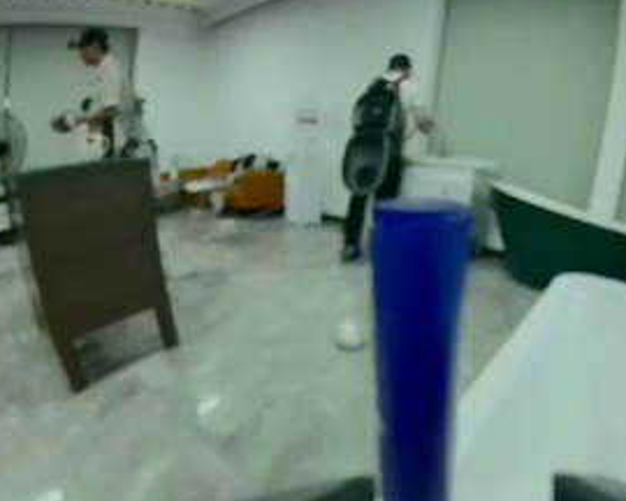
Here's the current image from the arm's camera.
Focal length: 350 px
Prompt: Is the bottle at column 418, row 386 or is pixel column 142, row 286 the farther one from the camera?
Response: pixel column 142, row 286

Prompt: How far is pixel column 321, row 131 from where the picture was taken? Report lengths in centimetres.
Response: 376.4 cm

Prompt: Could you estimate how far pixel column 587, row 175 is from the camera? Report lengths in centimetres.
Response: 212.2 cm

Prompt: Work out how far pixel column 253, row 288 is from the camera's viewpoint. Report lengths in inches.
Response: 83.3 in

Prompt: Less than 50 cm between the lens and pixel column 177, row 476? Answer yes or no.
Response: no

